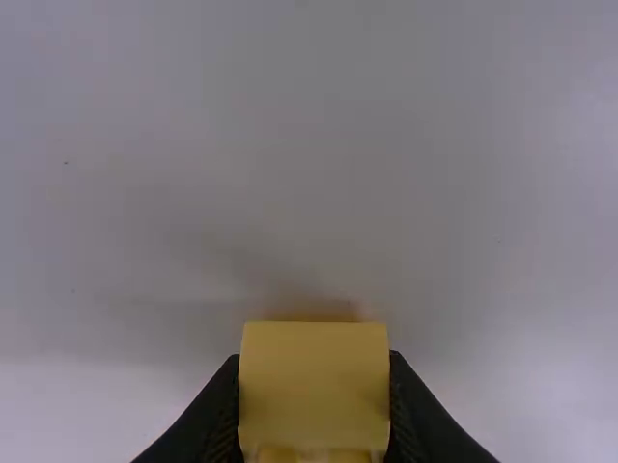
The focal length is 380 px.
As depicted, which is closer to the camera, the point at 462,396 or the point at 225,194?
the point at 225,194

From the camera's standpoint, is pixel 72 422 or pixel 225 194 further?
pixel 72 422

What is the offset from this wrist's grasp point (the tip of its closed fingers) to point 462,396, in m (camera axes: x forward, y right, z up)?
(0.017, 0.045, -0.013)

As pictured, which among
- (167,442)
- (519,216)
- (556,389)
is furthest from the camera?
(556,389)

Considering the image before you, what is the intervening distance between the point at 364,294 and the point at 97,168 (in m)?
0.06

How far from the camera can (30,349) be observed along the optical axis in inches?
4.00

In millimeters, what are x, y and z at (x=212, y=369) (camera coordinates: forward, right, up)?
(106, -27, -38)

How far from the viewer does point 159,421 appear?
0.397 feet

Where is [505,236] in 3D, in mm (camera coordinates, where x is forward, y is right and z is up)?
(80, 41, 0)

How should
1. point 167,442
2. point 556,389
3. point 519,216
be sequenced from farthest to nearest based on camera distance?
point 556,389 → point 519,216 → point 167,442

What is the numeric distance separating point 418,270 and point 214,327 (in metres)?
0.05

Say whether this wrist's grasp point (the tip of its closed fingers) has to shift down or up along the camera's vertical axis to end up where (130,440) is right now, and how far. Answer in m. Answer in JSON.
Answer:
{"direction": "down", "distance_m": 0.035}

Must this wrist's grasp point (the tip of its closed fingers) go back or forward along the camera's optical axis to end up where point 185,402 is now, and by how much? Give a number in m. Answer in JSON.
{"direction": "forward", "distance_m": 0.020}

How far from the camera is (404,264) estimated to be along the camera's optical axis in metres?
0.08

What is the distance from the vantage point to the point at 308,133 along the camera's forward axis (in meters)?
0.07

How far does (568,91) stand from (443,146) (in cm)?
2.2

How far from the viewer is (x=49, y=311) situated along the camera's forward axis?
0.306 feet

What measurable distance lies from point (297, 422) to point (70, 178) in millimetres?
67

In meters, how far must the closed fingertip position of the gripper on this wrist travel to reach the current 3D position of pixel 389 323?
0.02

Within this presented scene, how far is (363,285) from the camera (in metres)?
0.09

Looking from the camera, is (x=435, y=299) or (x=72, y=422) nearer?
(x=435, y=299)

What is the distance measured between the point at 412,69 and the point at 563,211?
0.144ft

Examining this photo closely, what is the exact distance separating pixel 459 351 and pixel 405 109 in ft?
0.22

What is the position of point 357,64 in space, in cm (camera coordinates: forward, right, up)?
(6.1, 0.8, 2.8)

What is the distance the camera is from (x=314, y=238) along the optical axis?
0.264 ft

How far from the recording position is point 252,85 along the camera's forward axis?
63mm

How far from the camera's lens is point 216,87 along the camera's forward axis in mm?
63
